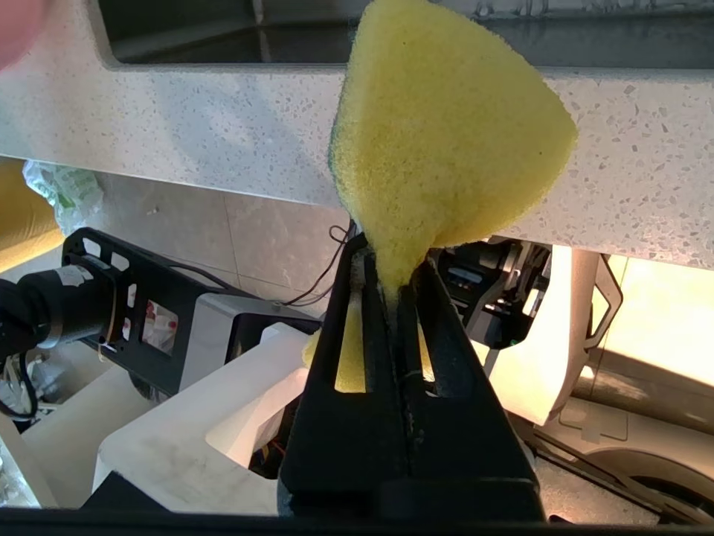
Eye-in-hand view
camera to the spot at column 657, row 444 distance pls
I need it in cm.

113.2

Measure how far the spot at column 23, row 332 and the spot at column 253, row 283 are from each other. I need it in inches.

48.9

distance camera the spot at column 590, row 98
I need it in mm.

277

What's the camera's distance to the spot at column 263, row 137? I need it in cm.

37.9

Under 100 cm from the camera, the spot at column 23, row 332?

yep

